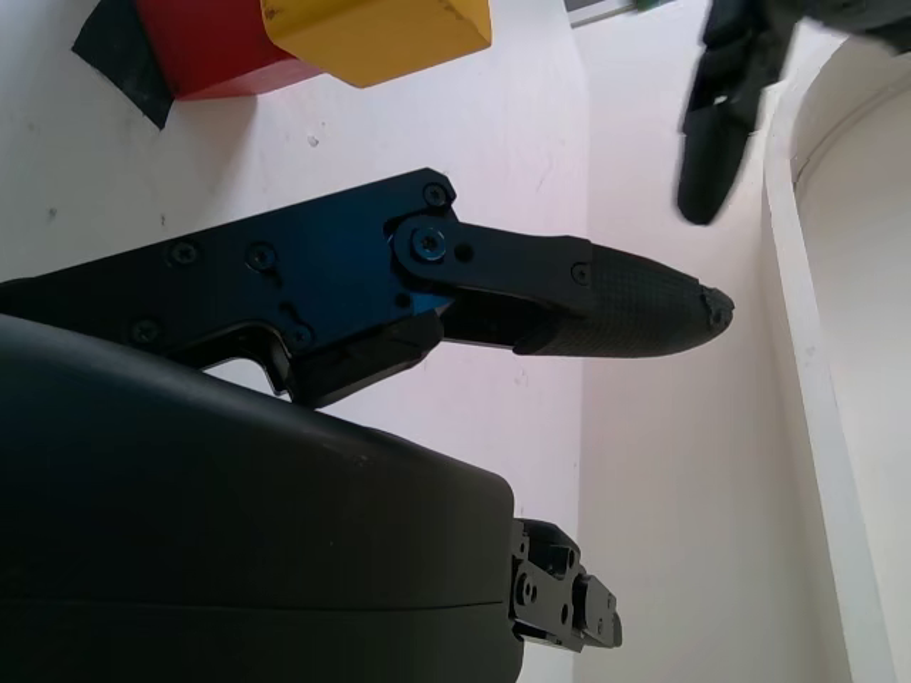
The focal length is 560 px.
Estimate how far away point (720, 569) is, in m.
0.664
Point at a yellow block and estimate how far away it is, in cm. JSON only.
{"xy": [362, 41], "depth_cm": 15.3}
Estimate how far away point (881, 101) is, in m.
0.852
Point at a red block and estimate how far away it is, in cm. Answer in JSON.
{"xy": [214, 49], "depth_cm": 16.0}
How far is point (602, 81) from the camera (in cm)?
101.7
